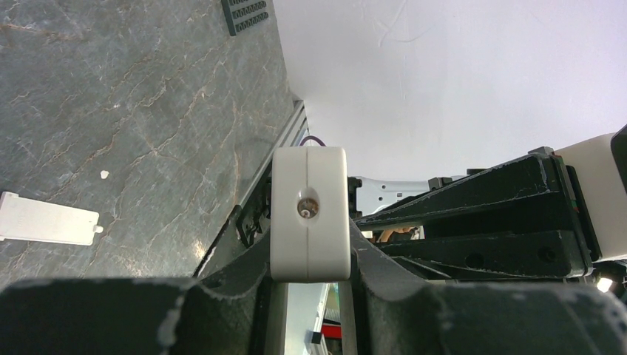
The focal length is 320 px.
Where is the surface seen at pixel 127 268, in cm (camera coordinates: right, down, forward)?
(-15.7, 7.5, 26.0)

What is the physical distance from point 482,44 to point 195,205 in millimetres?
597

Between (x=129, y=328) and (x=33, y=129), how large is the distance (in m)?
0.223

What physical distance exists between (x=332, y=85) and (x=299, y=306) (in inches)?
19.69

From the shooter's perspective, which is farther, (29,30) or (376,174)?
(376,174)

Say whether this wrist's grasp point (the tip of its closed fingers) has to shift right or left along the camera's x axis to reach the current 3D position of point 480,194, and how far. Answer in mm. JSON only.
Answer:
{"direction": "right", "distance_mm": 90}

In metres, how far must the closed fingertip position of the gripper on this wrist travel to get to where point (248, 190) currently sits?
0.345

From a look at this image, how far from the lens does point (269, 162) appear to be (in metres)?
0.557

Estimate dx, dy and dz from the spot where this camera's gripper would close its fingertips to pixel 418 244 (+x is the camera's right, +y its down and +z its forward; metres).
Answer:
(0.060, 0.019, 0.033)

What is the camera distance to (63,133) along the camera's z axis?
20.9 cm

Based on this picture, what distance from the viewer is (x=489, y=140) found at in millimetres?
727

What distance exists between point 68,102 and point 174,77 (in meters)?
0.117

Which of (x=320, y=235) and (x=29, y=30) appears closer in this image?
(x=320, y=235)

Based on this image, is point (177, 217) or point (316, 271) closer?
point (316, 271)

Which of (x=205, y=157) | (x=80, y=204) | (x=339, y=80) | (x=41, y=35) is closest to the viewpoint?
(x=41, y=35)

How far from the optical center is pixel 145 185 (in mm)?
279

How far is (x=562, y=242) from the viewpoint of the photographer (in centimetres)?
14.6

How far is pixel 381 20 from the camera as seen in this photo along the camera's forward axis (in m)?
0.617

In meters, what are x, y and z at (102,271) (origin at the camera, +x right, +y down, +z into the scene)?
(-0.162, 0.070, 0.236)

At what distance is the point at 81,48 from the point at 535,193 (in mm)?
299

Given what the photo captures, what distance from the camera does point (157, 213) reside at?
0.292m

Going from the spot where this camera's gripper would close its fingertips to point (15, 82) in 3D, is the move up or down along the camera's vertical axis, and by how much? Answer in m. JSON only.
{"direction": "up", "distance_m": 0.075}

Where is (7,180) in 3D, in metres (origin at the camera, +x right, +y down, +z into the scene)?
(-0.176, 0.002, 0.178)

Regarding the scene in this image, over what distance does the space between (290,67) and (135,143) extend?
492mm

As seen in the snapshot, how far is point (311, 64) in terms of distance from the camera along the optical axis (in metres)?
0.693

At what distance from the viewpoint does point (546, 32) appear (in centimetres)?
58.0

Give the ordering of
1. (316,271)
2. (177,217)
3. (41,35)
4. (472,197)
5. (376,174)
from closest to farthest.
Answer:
(316,271) → (472,197) → (41,35) → (177,217) → (376,174)
